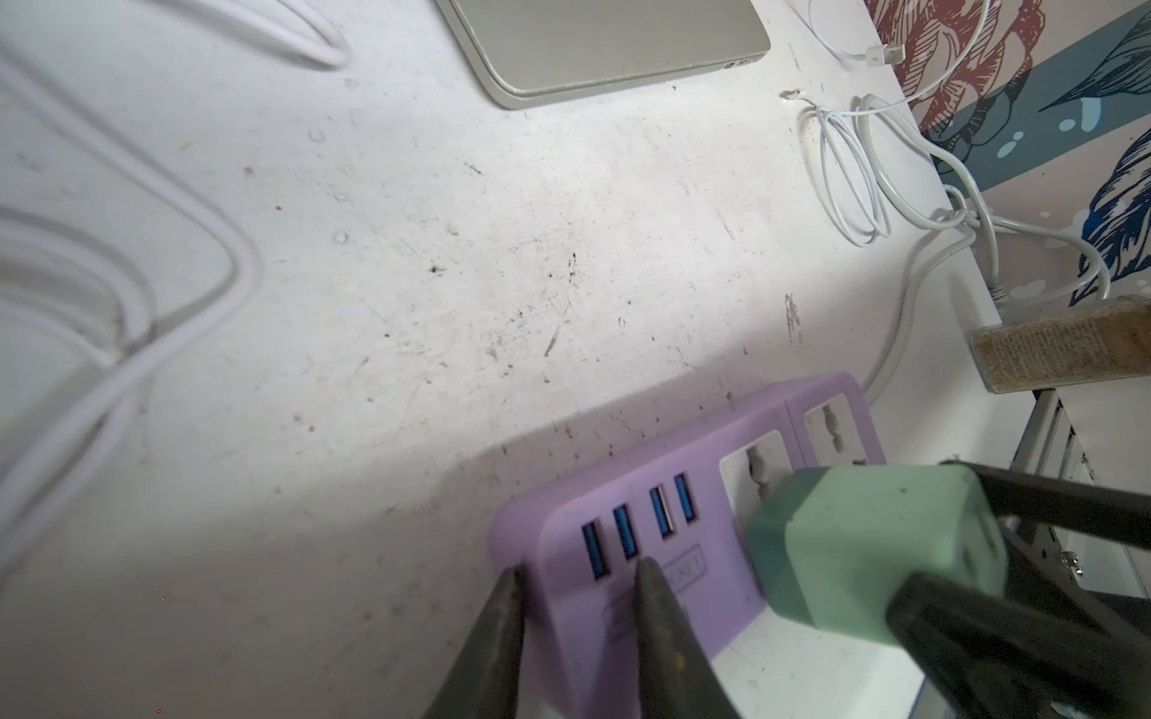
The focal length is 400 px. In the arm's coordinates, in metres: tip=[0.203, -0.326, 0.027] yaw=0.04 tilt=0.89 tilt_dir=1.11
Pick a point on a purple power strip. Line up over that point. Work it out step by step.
Purple power strip: at (645, 503)
Spot straight below the gripper: (573, 580)
Gap right in the image ~ 0.017 m
Gap up in the image ~ 0.015 m
Image right, in the arm's axes = (cos(yaw), sin(yaw)) = (cos(0.04), sin(0.04)) = (0.999, 0.040)
Image up, in the arm's axes = (-sin(yaw), cos(yaw)) = (-0.040, 0.999)
Move = gap right * image right + gap up * image up = 0.017 * (0.999, 0.040) + 0.015 * (-0.040, 0.999) = (0.016, 0.016) m
Target = tip + move = (0.203, -0.326) + (0.016, 0.016) = (0.219, -0.310) m
Distance to move = sqrt(0.016**2 + 0.016**2) = 0.023 m
Lined up before moving (within 0.02 m)? 0.023 >= 0.02, so no
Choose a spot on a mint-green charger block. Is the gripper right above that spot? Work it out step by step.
Mint-green charger block: at (853, 528)
Spot straight below the gripper: (573, 580)
Gap right in the image ~ 0.057 m
Gap up in the image ~ 0.010 m
Image right, in the arm's axes = (cos(yaw), sin(yaw)) = (cos(0.04), sin(0.04)) = (0.999, 0.040)
Image up, in the arm's axes = (-sin(yaw), cos(yaw)) = (-0.040, 0.999)
Move = gap right * image right + gap up * image up = 0.057 * (0.999, 0.040) + 0.010 * (-0.040, 0.999) = (0.057, 0.012) m
Target = tip + move = (0.203, -0.326) + (0.057, 0.012) = (0.260, -0.314) m
Distance to move = sqrt(0.057**2 + 0.012**2) = 0.058 m
Lined up (within 0.02 m)? 0.058 >= 0.02, so no
